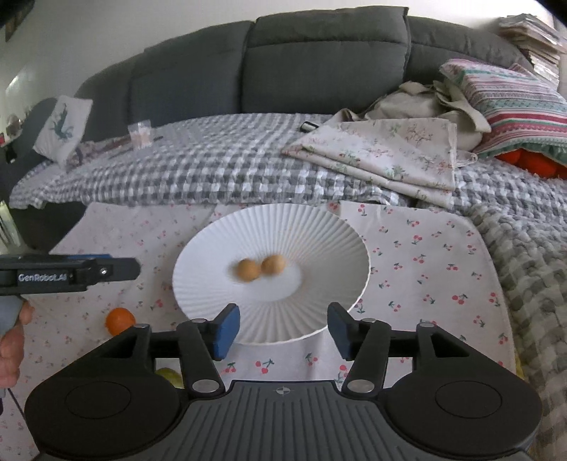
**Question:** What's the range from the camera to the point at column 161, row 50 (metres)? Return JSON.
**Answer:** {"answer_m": 0.882}

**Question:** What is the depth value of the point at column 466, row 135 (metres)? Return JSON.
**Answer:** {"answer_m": 0.402}

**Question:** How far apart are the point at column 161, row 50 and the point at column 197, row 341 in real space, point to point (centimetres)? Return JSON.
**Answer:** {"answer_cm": 134.8}

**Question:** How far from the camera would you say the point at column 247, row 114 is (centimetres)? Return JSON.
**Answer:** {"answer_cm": 87.6}

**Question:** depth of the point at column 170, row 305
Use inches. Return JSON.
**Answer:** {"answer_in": 11.6}

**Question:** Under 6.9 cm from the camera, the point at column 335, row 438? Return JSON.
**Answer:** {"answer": true}

